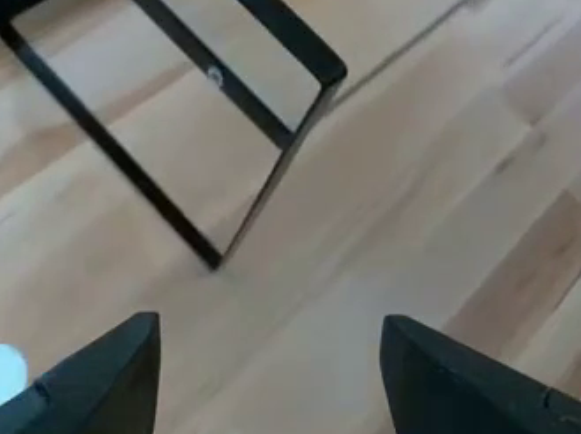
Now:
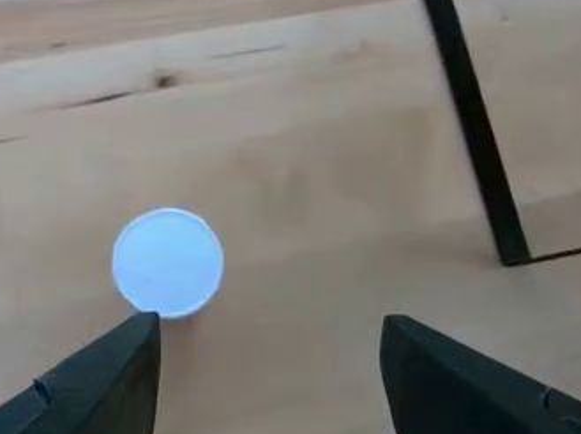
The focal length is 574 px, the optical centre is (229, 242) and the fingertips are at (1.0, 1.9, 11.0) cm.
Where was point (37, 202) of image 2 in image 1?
out of view
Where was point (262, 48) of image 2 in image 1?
[5, 217]
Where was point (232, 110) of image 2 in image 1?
[3, 265]
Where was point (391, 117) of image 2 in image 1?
[105, 219]
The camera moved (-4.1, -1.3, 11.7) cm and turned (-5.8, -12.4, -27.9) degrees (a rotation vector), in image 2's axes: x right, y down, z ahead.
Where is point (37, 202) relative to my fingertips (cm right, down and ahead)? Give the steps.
Match in image 1: out of view, so can't triangulate
Estimated depth ~ 20.7 cm
Right of the camera = (x - centre x) * depth / focal length = (37 - 229) * 20.7 / 574 = -6.9 cm
Down from the camera = (y - centre y) * depth / focal length = (202 - 242) * 20.7 / 574 = -1.4 cm
From the fingertips = (right, down, depth) - fingertips = (-6.9, -1.4, 20.7) - (1.0, 1.9, 11.0) = (-7.9, -3.3, 9.7) cm
Would closing now pinch that exact spot? no
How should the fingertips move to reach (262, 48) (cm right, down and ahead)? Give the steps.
Match in image 1: (5, 217)
Lens distortion: small
With the camera's turn undone = (5, 217) rotated by (5.8, 12.4, 27.9) degrees = (181, 93)
Disparity in x = 181 - 262 = -81 px
Pixels from centre = 181 - 229 = -48 px
Depth = (focal length * move right - pixels from centre * move ahead) / disparity = (574 * (-4.1) - (-48) * 11.7) / (-81) = (-2353.4 - (-561.6)) / (-81) = -1791.8 / (-81) = 22.1 cm
Right of the camera = (x - centre x) * depth / focal length = (262 - 229) * 22.1 / 574 = 1.3 cm
Down from the camera = (y - centre y) * depth / focal length = (48 - 242) * 22.1 / 574 = -7.5 cm
From the fingertips = (right, down, depth) - fingertips = (1.3, -7.5, 22.1) - (1.0, 1.9, 11.0) = (0.3, -9.4, 11.1) cm
Would closing now pinch that exact spot? no
